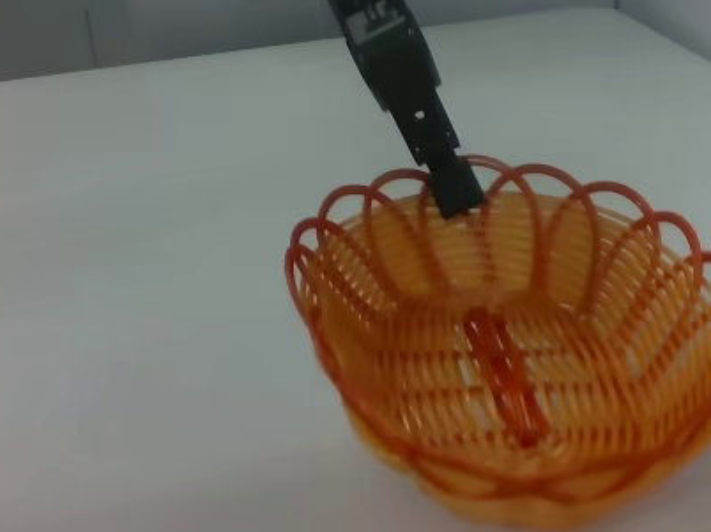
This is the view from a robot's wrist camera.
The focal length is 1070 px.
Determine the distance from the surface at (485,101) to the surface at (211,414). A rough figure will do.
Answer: 34 cm
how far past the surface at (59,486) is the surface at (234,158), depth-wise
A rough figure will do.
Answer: 24 cm
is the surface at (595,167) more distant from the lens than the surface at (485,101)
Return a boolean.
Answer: false
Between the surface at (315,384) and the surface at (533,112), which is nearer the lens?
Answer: the surface at (315,384)
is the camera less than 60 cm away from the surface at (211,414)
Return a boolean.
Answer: true
